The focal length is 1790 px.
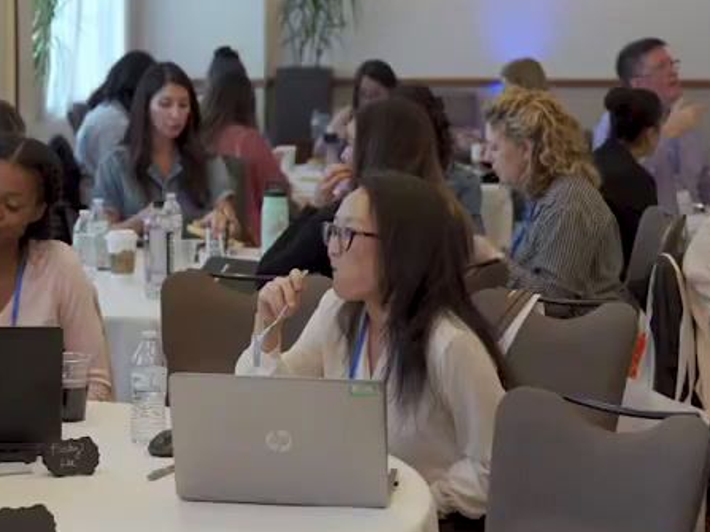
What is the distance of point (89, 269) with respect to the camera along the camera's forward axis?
618 cm

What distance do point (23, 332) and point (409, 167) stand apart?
2564mm

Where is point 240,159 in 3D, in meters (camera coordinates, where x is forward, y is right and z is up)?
(7.71, -0.50, 0.46)

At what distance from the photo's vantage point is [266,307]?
3.99 m

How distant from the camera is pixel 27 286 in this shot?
13.9 ft

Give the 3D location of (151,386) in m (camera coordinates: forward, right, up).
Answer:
(3.55, -0.41, -0.24)

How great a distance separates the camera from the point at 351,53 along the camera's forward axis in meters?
14.9

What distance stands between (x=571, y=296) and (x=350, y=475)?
104 inches

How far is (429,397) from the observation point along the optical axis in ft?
12.0

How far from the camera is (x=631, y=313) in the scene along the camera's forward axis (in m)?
4.24

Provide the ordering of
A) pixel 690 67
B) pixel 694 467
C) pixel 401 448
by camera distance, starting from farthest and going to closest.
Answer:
pixel 690 67
pixel 401 448
pixel 694 467

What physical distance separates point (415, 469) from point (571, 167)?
2.42m

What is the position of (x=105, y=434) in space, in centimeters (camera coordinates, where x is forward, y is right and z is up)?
(357, -50, -34)

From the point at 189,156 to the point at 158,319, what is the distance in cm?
212

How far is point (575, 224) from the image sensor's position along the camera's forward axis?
18.6 feet

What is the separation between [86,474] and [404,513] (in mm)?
615

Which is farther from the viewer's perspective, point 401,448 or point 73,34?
point 73,34

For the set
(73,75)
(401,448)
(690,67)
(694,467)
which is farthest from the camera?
(690,67)

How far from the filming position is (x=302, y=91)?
14.3 m

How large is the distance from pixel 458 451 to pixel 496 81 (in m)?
11.4

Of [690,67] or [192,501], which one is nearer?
[192,501]

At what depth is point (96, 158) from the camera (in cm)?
830
